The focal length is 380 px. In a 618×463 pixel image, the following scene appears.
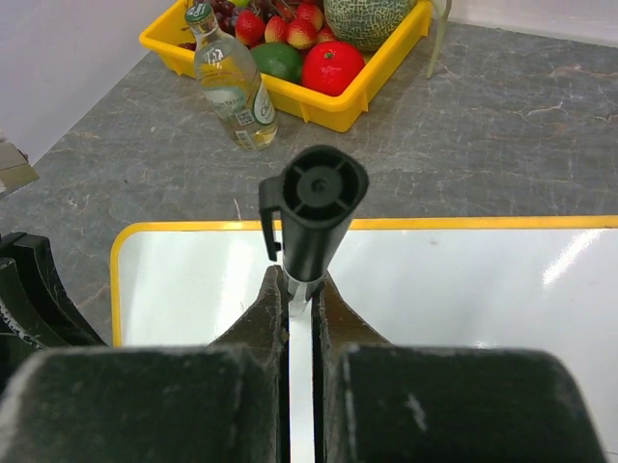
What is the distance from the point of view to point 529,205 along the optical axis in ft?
1.185

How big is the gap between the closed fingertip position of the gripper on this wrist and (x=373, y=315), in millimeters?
75

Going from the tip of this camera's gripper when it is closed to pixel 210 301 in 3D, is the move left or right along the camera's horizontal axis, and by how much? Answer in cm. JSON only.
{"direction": "left", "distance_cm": 5.5}

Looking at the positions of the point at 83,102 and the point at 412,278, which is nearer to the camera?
the point at 412,278

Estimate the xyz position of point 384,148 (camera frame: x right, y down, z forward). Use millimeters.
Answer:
(89, -97, 433)

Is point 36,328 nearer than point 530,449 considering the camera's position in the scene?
No

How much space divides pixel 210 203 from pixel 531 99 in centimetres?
38.6

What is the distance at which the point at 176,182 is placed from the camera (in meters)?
0.481

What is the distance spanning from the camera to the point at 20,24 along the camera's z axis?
0.550 metres

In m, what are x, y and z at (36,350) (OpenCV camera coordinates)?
(-0.152, 0.067, 0.209)

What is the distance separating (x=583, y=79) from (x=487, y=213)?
208 mm

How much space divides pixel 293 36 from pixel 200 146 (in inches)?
7.21

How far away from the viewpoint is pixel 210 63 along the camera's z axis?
37.7cm

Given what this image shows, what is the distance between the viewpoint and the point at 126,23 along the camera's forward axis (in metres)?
0.668

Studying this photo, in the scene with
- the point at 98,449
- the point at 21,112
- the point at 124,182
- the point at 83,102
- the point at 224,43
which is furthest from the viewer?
the point at 83,102

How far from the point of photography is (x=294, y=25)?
467 mm

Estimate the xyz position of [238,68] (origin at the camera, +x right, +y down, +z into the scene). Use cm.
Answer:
(-7.1, -16.7, 38.3)

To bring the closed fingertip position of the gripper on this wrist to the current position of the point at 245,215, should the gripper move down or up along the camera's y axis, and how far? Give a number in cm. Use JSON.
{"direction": "up", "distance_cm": 3.7}

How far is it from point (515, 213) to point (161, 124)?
470mm

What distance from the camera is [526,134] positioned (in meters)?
0.400

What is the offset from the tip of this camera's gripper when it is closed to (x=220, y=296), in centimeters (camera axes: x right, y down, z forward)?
(-4.9, 2.0, 7.5)

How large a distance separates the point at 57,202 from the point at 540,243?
569mm

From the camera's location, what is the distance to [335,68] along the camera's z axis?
41.8 cm

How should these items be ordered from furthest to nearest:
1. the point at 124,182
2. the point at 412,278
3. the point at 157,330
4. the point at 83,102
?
1. the point at 83,102
2. the point at 124,182
3. the point at 157,330
4. the point at 412,278

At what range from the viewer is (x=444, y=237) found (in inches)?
7.86

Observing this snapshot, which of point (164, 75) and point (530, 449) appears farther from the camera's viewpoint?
point (164, 75)

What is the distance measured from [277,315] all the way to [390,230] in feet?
0.404
